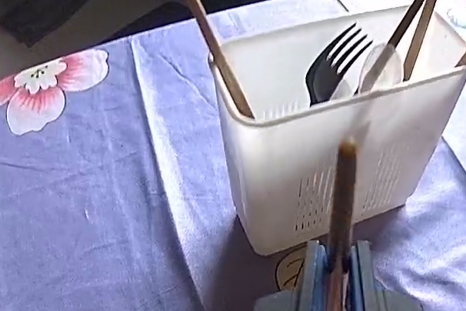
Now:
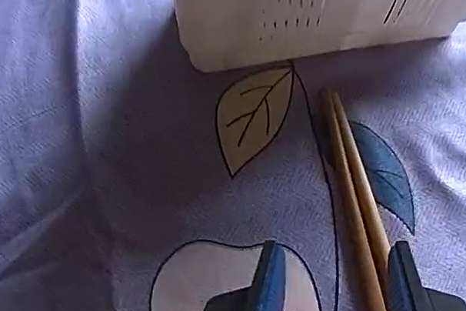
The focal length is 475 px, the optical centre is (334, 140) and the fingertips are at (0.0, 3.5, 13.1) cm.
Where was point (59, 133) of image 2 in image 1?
[183, 302]
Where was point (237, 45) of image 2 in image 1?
[282, 240]
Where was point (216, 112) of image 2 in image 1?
[275, 278]
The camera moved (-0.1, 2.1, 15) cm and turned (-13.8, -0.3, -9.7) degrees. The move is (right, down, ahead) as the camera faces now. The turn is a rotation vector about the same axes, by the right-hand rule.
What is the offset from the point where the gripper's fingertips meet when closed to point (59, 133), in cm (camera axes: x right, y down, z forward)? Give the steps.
Match in image 1: (183, 302)
Lens distortion: too large to triangulate
Depth: about 17.3 cm
Right of the camera: about -11.4 cm
Down from the camera: about -0.3 cm
From the fingertips = (right, down, depth) - fingertips = (-11.4, -0.3, 17.3) - (0.0, 3.5, 13.1) = (-11.4, -3.8, 4.2) cm
Is that point where the fingertips would close? no
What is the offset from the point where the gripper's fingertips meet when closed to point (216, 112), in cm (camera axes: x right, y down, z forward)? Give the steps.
Match in image 1: (275, 278)
Lens distortion: small
With the camera's turn undone = (275, 278) rotated by (13.8, 0.3, 9.7) degrees = (268, 149)
Parallax in x = 268 - 216 = 52 px
Pixels from centre = 268 - 334 = -66 px
Depth = (focal length * move right - pixels from centre * move ahead) / parallax = (475 * (-0.1) - (-66) * 15) / 52 = (-47.5 - (-990)) / 52 = 942.5 / 52 = 18.1 cm
Right of the camera = (x - centre x) * depth / focal length = (216 - 334) * 18.1 / 475 = -4.5 cm
Down from the camera = (y - centre y) * depth / focal length = (112 - 140) * 18.1 / 475 = -1.1 cm
From the fingertips = (right, down, depth) - fingertips = (-4.5, -1.1, 18.1) - (0.0, 3.5, 13.1) = (-4.5, -4.6, 5.0) cm
Is that point where the fingertips would close? no
